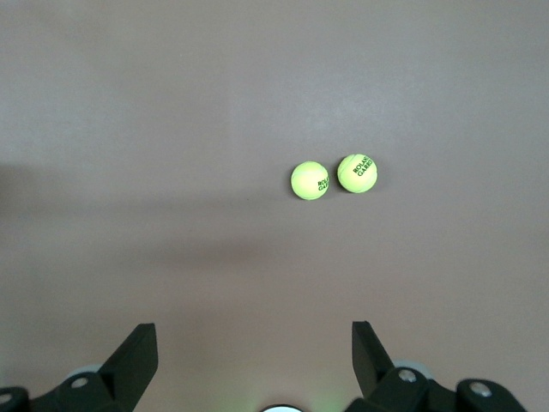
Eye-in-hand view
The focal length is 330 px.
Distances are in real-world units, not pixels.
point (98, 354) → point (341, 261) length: 22 inches
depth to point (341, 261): 26 inches
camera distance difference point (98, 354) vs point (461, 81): 5 inches
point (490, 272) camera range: 26 inches
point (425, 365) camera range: 27 inches
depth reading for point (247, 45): 23 inches
